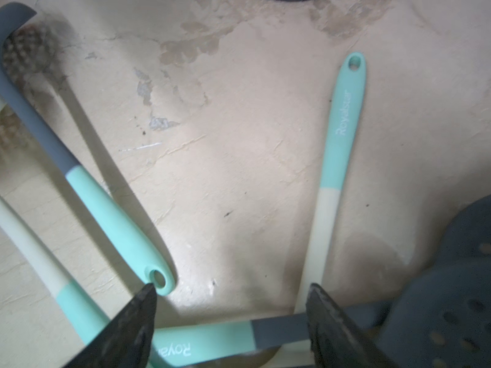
Question: Length of the teal handle @ (136, 248)? I need it in centimeters.
Answer: 11.3 cm

Question: please estimate depth for the teal handle @ (136, 248)
I need it in centimeters.
Answer: 15.1 cm

